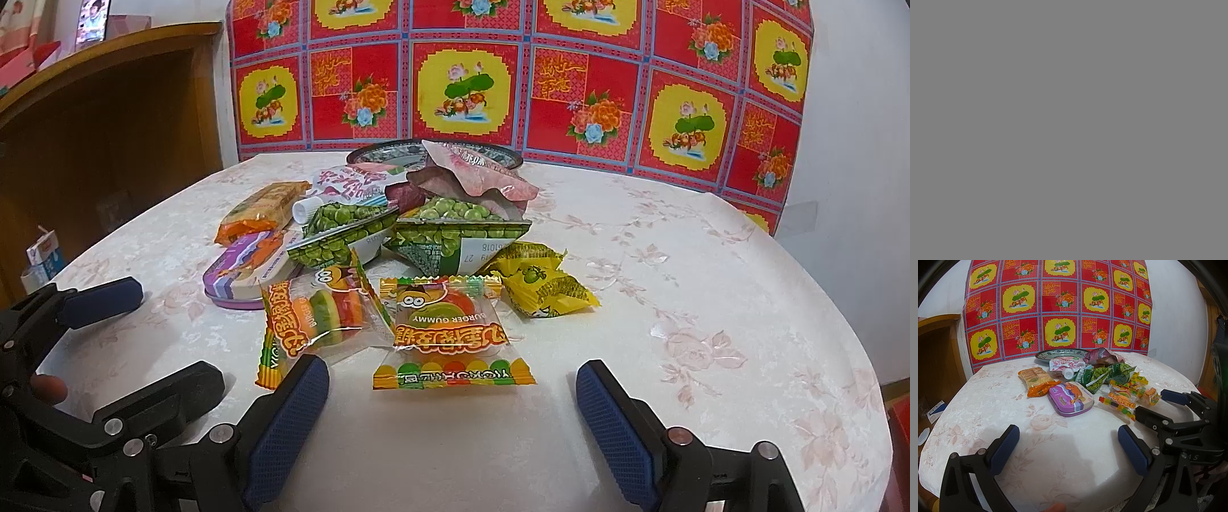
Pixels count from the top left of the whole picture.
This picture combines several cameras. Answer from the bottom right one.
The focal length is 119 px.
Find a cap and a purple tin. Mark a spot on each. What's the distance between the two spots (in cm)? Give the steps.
Cap: pixel (1068, 373), depth: about 18.3 cm
Purple tin: pixel (1071, 398), depth: about 14.1 cm
Gap in the image plane: about 3.6 cm
Depth gap = 18.3 - 14.1 = 4.2 cm
Straight-line distance = sqrt(gap in the image plane^2 + depth gap^2) = sqrt(3.6^2 + 4.2^2) = 5.5 cm
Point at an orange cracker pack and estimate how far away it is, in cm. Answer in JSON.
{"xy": [1036, 381], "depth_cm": 17.0}
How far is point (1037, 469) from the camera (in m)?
0.08
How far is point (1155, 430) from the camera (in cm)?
9.3
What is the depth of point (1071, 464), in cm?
8.6
